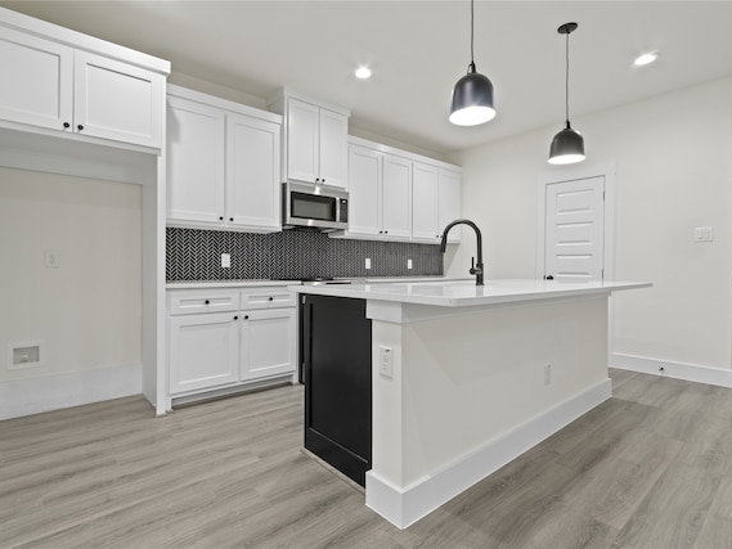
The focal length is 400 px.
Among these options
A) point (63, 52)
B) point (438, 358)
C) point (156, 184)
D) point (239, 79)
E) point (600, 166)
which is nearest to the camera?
point (438, 358)

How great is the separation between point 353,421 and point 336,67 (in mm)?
2852

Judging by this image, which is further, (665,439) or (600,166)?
(600,166)

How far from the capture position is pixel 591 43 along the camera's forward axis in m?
3.02

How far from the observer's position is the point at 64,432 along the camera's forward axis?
2450 mm

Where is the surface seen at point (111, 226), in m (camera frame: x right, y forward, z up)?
(-2.02, 3.12, 0.38)

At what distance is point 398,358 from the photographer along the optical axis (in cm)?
162

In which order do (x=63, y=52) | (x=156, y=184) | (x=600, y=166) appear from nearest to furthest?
1. (x=63, y=52)
2. (x=156, y=184)
3. (x=600, y=166)

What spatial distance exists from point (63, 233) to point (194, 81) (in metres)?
1.71

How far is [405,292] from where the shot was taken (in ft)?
5.02

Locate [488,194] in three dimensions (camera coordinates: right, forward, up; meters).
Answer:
(1.66, 5.44, 1.08)

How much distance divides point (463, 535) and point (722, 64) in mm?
4193

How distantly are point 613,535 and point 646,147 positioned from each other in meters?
3.84

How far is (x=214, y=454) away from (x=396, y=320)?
1.40 m

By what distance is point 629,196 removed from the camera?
4.14 metres

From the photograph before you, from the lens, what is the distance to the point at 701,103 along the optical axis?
3.72m

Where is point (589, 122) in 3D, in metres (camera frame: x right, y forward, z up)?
(2.46, 4.44, 1.67)

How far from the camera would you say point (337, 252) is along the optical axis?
4663 mm

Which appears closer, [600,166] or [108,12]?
[108,12]

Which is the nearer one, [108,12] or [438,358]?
[438,358]

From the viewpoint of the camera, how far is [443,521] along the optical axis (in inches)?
64.3

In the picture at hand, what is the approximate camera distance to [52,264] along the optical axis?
2.86 meters

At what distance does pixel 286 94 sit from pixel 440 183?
8.25 feet
